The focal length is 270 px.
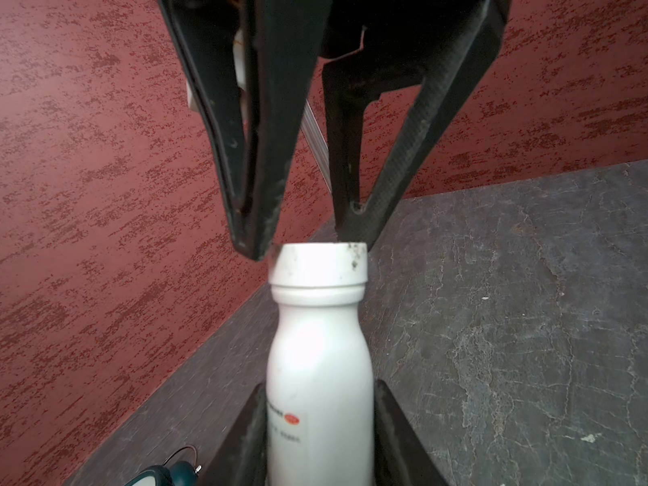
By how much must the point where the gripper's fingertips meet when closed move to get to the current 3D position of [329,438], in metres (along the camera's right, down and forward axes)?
(0.004, -0.002, -0.022)

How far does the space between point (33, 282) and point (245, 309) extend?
0.311 m

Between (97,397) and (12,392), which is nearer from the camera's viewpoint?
(12,392)

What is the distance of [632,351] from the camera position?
20.6cm

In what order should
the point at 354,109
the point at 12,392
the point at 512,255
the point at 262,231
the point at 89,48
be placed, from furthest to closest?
1. the point at 89,48
2. the point at 12,392
3. the point at 512,255
4. the point at 354,109
5. the point at 262,231

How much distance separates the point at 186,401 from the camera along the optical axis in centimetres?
39.5

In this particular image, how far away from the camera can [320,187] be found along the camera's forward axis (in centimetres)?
77.3

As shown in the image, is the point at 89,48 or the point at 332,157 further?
the point at 89,48

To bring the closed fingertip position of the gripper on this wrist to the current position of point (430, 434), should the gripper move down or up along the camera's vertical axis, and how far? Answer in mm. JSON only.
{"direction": "down", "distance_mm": 93}

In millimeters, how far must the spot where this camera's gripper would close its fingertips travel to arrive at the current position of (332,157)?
85

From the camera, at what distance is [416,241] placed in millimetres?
462

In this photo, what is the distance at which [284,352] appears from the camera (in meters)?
0.078

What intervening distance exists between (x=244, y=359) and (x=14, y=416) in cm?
30.9

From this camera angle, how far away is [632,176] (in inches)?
13.77

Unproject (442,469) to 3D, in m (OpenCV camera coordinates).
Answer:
(0.086, 0.154, 0.200)

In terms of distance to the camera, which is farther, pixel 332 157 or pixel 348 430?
pixel 332 157

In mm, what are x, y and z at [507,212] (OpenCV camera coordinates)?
(272, -42, 410)

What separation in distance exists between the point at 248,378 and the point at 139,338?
23.3 cm

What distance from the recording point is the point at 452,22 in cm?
7.5

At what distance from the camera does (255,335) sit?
454 mm

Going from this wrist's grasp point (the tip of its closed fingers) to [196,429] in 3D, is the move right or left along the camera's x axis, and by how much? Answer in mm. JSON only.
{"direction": "left", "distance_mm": 158}

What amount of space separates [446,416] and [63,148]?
1.923 feet

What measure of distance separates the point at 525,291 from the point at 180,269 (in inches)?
20.87

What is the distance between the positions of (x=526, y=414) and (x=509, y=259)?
180mm

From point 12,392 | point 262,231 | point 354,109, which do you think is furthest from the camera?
point 12,392

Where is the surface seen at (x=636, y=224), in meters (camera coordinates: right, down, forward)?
(0.328, -0.018, 0.292)

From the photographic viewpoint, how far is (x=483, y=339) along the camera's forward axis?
266 millimetres
